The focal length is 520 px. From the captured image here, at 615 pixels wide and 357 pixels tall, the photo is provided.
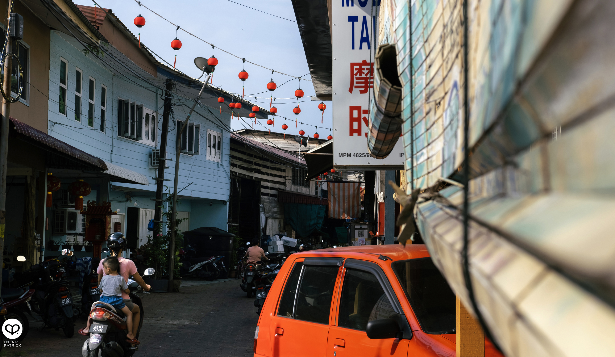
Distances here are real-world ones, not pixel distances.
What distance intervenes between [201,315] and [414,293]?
8641mm

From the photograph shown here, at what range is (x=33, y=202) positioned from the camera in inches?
455

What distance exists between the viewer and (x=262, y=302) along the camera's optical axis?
9686mm

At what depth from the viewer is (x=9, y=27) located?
7.49 meters

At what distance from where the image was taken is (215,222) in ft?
83.8

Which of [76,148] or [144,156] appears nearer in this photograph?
[76,148]

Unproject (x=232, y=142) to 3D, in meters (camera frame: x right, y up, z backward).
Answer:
(-3.76, 1.79, -26.10)

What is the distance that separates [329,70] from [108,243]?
590cm

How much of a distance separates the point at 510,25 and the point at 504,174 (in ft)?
0.79

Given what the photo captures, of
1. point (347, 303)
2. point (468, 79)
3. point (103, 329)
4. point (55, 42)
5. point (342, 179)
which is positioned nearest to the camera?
point (468, 79)

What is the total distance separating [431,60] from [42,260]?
13.3 metres

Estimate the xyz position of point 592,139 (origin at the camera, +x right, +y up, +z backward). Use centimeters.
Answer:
(26, 4, -47)

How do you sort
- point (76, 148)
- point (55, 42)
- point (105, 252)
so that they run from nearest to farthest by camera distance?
point (76, 148)
point (55, 42)
point (105, 252)

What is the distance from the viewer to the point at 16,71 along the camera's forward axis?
459 inches

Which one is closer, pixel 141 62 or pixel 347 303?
pixel 347 303

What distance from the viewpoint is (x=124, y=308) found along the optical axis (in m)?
6.88

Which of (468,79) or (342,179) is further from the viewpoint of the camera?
(342,179)

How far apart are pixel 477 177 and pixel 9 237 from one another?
14515 millimetres

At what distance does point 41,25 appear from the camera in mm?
12544

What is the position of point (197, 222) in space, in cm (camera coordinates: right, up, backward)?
(-542, -217, -2558)

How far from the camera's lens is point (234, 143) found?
86.1 ft

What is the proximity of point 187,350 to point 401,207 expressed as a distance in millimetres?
4061

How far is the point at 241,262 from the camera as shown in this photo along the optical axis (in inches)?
733
